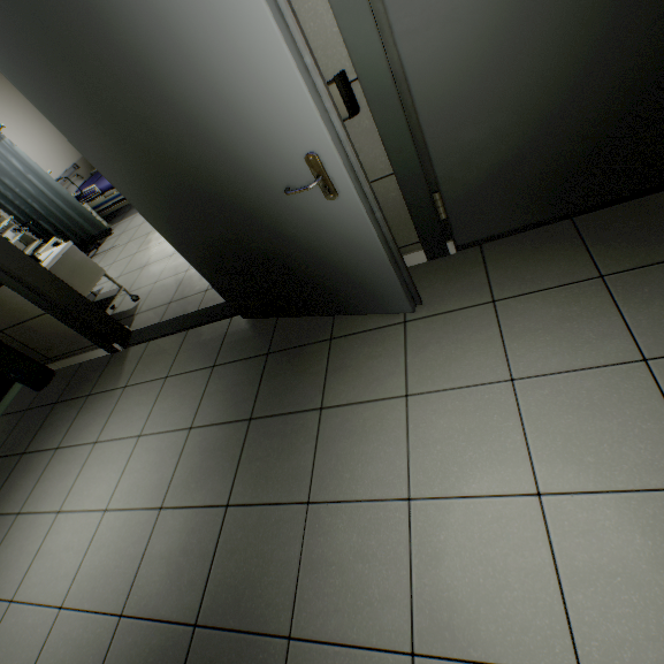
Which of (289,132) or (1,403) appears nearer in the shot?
(289,132)

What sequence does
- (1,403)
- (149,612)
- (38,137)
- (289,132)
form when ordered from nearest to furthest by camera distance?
1. (289,132)
2. (149,612)
3. (1,403)
4. (38,137)

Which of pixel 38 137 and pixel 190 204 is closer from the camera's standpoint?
pixel 190 204

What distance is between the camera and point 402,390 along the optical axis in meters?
1.91

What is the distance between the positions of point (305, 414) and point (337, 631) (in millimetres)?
988

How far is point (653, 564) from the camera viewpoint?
111 centimetres

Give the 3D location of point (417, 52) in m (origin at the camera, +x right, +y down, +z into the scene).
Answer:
(0.37, -1.20, 1.58)

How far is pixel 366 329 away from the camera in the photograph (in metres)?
2.30

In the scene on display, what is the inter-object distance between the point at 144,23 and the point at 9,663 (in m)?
3.13

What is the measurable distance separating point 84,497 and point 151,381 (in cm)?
91

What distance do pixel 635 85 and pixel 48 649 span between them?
3.91 m

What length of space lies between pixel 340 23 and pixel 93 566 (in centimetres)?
304

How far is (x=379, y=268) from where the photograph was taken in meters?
1.95

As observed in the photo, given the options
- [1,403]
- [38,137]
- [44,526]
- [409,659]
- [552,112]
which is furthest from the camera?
[38,137]

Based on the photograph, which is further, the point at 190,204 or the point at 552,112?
the point at 190,204

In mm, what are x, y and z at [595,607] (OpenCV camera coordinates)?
(812, 846, 1109)

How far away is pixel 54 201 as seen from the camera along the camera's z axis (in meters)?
5.58

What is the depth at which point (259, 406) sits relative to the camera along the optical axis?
2.32 meters

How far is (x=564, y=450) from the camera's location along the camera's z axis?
1.40 meters

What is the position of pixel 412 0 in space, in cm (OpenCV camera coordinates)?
(32, -131, 145)

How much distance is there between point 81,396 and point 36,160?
5715 mm

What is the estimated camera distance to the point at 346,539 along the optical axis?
158cm

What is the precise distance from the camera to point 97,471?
2681mm
